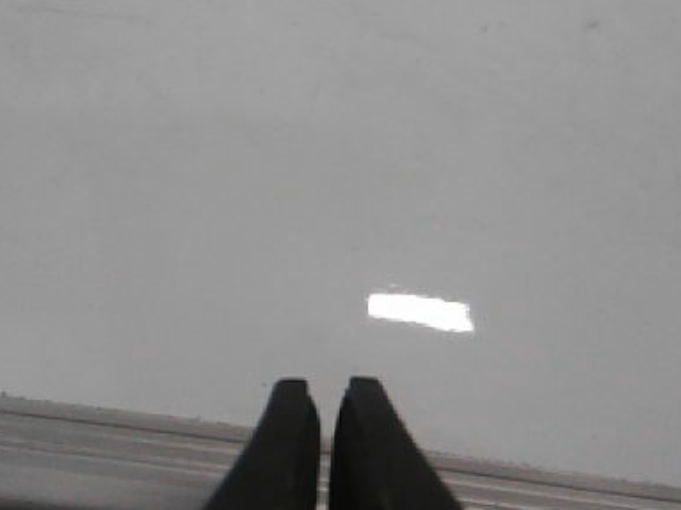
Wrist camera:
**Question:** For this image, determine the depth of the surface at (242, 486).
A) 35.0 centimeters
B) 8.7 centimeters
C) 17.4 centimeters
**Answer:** B

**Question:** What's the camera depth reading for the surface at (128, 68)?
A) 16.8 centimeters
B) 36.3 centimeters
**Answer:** A

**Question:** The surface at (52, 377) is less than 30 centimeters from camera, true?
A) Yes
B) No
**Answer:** A

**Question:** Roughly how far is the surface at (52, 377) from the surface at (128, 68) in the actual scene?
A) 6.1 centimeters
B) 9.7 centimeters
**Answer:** A

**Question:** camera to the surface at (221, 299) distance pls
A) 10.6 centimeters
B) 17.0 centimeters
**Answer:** B

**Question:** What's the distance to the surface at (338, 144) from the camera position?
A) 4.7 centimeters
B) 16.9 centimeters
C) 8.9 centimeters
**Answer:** B

